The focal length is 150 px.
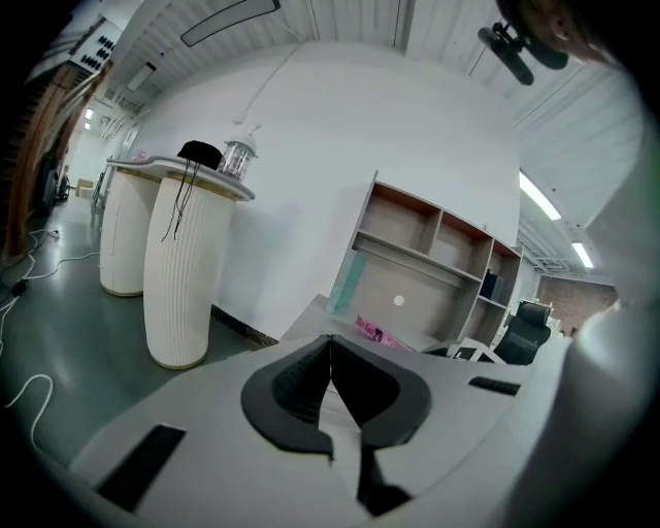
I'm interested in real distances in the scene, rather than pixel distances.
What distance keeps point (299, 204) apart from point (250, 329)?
75.4cm

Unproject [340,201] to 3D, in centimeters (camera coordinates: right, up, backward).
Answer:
(5.9, 29.0, -71.9)

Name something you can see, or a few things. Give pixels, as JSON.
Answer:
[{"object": "pink book", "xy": [374, 331]}, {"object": "black office chair", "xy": [524, 328]}]

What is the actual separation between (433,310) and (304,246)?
0.720 m

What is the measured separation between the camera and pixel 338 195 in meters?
0.718

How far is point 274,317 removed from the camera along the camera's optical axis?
2.588ft

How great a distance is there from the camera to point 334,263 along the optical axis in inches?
28.95

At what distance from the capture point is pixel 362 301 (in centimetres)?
72.1

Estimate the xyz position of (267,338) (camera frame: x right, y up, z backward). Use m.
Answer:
(-0.347, -0.440, -0.805)

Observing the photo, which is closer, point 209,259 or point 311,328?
point 311,328

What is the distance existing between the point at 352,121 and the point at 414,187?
0.505 m

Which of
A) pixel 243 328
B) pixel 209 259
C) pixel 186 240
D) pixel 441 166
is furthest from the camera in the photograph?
pixel 243 328

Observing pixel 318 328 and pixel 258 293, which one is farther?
pixel 258 293

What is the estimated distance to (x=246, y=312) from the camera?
811 millimetres

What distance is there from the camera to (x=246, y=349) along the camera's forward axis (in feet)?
2.478

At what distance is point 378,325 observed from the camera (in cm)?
61.6

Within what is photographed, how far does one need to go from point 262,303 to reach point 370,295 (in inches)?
22.35

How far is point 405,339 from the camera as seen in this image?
0.545m
